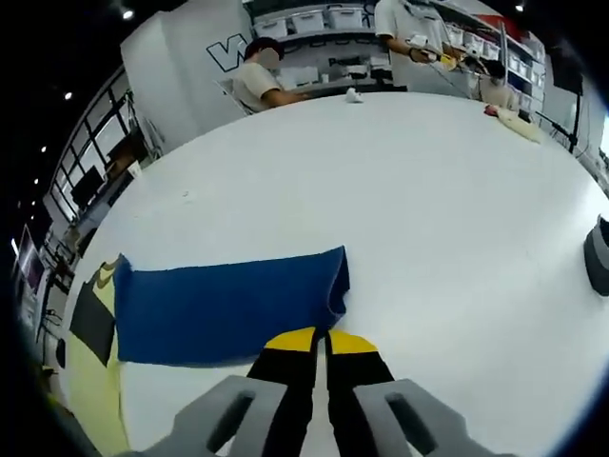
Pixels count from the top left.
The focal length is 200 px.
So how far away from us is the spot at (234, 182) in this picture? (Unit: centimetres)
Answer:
33.4 centimetres
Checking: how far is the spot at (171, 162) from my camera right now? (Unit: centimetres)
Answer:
60.9 centimetres
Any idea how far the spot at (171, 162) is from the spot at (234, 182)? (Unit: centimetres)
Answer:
53.9 centimetres
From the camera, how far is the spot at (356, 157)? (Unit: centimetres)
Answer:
31.1 centimetres
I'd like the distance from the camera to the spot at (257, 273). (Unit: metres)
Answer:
0.187 metres
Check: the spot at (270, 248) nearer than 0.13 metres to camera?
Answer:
Nope
